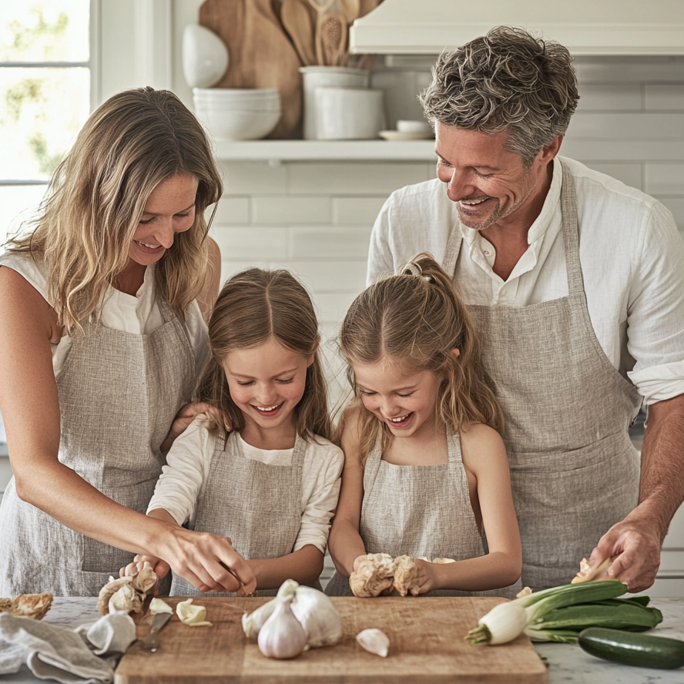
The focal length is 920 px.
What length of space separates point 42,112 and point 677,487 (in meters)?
2.52

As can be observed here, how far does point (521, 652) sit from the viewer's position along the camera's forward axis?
44.8 inches

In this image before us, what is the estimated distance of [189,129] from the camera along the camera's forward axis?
1.53 m

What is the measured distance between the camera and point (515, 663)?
3.61ft

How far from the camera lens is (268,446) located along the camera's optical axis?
5.53 ft

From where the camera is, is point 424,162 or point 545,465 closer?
point 545,465

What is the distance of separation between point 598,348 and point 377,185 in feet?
4.85

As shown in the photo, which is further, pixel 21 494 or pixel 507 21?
pixel 507 21

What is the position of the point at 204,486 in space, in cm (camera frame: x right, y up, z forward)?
(-24, -26, 164)

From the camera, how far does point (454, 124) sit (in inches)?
60.7

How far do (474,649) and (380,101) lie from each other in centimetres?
205

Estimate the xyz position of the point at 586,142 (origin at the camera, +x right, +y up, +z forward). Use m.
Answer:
(0.79, 0.65, 2.98)

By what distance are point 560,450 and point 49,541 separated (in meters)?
0.94

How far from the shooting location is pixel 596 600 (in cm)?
125

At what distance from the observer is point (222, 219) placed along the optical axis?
3.01m

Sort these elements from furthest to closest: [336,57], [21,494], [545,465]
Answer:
[336,57]
[545,465]
[21,494]

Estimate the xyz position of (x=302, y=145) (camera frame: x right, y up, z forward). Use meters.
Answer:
(-0.12, 0.60, 2.79)

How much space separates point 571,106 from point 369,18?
1.00 meters

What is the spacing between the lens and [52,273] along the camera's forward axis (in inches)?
58.9

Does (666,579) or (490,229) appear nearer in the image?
(490,229)

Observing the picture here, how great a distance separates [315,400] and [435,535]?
1.08 ft

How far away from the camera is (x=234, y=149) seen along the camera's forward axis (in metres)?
2.76

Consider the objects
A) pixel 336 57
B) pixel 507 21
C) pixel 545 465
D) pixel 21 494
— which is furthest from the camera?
pixel 336 57
